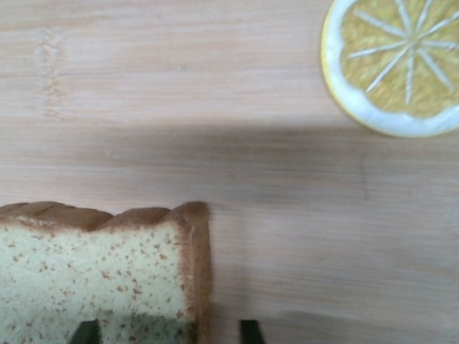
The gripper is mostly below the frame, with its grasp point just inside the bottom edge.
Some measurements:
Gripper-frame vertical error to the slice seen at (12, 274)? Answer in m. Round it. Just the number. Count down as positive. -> -0.02
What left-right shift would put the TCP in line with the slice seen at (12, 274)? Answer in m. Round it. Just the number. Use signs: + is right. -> -0.07
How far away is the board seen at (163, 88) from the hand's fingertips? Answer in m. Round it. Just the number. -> 0.10
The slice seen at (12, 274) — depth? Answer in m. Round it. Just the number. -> 0.17
